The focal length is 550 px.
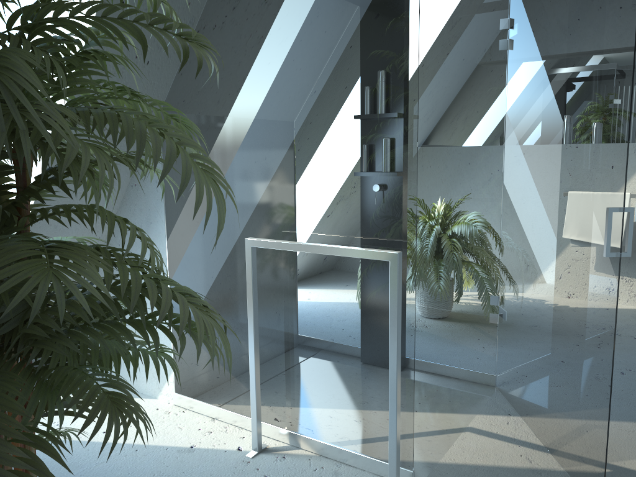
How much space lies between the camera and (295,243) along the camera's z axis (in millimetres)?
1937

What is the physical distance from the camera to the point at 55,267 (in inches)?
29.4

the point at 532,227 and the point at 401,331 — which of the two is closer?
the point at 401,331

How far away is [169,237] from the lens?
8.16ft

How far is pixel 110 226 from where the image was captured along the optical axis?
1.01 meters

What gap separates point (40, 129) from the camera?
2.24 ft

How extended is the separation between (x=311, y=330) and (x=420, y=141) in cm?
124

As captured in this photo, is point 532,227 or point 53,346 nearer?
point 53,346

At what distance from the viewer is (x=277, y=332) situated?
2208mm

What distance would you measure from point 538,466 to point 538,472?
43 mm

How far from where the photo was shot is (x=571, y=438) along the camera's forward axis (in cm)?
199

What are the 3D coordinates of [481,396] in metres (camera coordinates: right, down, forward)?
(0.79, 0.77, 2.67)

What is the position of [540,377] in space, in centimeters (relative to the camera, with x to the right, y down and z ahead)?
(90, 57, 224)

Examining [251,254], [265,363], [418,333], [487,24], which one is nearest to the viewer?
[251,254]

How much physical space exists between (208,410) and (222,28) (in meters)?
1.64

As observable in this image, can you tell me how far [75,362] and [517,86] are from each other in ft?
7.04

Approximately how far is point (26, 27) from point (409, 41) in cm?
112

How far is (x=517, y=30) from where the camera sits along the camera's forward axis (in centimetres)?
242

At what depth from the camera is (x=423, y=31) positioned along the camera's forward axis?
2742 millimetres

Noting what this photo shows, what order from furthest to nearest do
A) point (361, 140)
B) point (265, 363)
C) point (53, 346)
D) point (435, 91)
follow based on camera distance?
point (435, 91), point (265, 363), point (361, 140), point (53, 346)

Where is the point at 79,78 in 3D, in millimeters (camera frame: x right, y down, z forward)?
(-470, -315, 1085)

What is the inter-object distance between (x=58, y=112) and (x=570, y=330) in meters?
1.83

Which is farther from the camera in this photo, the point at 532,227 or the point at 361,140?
the point at 532,227
